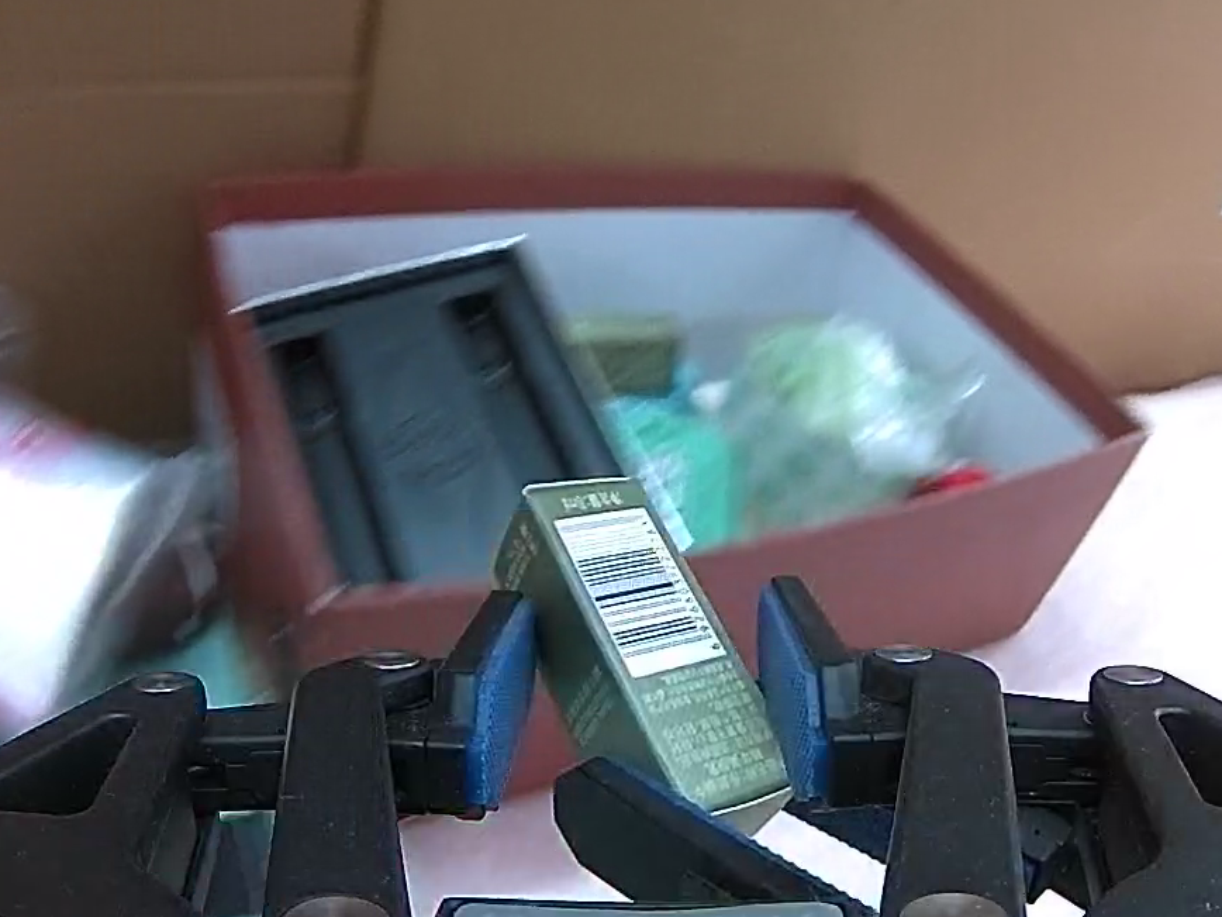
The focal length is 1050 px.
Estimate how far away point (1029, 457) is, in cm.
38.5
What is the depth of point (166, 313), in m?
0.359
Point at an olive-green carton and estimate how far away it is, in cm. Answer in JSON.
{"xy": [645, 648], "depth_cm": 13.6}
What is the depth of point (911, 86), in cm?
45.0
